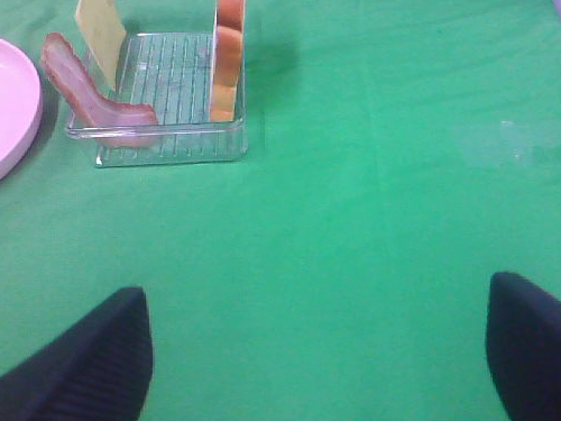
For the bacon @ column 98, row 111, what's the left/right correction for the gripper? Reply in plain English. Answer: It's 16.1 centimeters to the left.
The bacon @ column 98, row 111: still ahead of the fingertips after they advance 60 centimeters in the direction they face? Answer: No.
